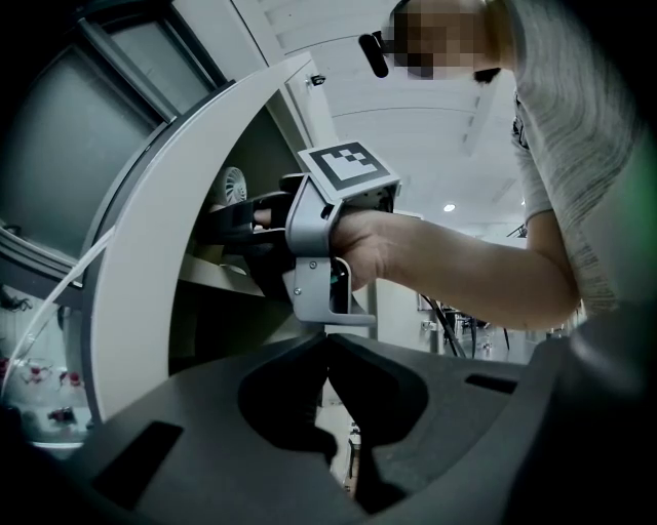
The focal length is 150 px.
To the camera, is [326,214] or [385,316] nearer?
[326,214]

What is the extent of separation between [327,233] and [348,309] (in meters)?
0.06

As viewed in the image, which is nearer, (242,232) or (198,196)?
(198,196)

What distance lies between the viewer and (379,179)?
10.7cm

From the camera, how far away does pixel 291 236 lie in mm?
98

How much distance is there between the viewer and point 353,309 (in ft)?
0.38

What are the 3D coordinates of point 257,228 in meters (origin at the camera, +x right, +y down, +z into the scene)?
(-0.057, -0.026, 0.116)

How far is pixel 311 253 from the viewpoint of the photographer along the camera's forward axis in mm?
107

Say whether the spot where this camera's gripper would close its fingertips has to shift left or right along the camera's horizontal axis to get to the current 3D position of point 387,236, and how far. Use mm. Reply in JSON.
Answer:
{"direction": "right", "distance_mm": 40}

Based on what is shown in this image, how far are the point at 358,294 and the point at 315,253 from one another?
227 mm

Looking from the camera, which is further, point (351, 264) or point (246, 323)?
point (246, 323)

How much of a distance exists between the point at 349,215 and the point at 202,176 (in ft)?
0.34

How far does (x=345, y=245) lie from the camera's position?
125 millimetres

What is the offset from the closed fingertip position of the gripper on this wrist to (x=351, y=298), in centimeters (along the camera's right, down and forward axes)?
(1.0, -2.4, 0.5)

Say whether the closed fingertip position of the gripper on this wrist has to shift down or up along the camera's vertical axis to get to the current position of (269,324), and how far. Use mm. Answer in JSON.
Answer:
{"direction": "down", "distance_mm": 88}

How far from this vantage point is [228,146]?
0.07 metres

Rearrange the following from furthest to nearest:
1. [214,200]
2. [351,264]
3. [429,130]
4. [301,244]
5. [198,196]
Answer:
[429,130]
[214,200]
[351,264]
[301,244]
[198,196]

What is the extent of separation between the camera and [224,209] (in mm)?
116

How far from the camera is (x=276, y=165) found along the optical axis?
271 millimetres

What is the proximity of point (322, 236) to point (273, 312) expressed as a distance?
11.18 inches

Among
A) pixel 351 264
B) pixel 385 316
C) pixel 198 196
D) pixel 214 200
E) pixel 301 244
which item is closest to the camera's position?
pixel 198 196

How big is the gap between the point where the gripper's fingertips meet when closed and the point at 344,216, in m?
0.09

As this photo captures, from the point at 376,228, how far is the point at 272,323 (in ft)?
0.99

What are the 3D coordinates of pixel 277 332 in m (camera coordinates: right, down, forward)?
(-0.109, 0.155, 0.306)

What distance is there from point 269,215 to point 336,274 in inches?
2.86

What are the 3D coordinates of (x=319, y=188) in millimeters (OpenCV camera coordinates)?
(-6, -51, 102)

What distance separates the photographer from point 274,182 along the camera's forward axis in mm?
313
